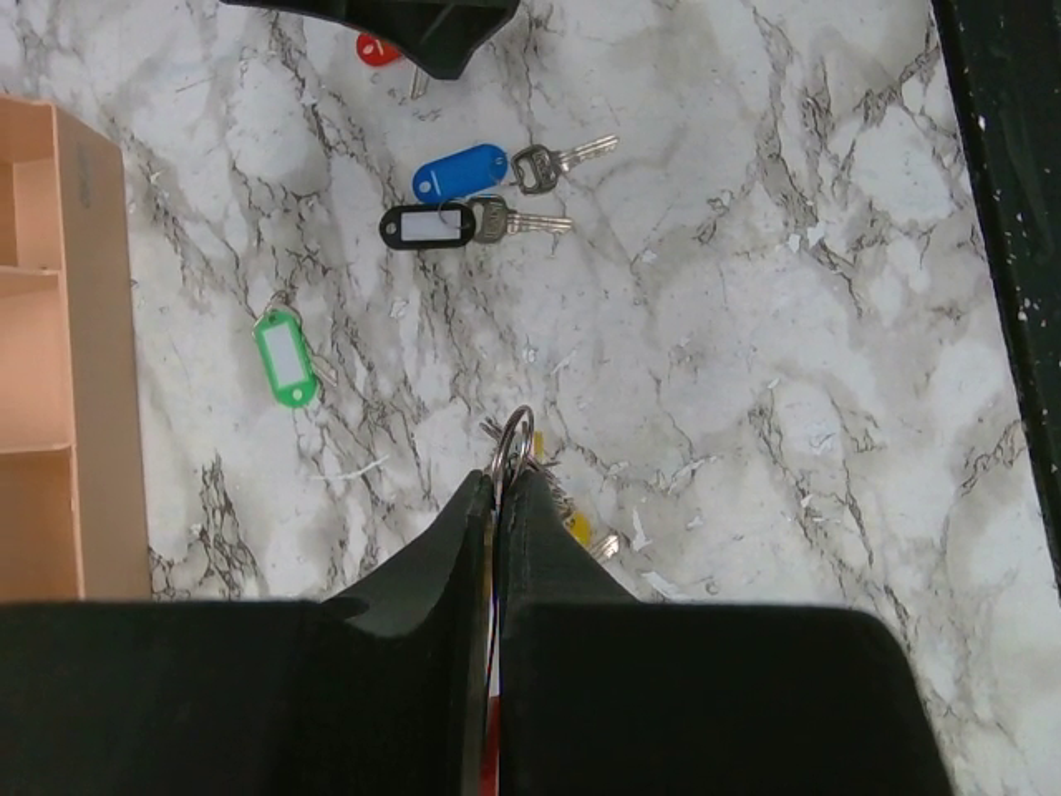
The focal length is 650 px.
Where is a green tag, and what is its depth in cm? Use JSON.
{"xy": [277, 332], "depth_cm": 32.1}
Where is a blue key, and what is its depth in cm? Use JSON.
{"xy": [466, 173], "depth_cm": 31.7}
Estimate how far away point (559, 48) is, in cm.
32.2
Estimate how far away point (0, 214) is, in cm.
33.4
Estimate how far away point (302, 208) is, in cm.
32.8
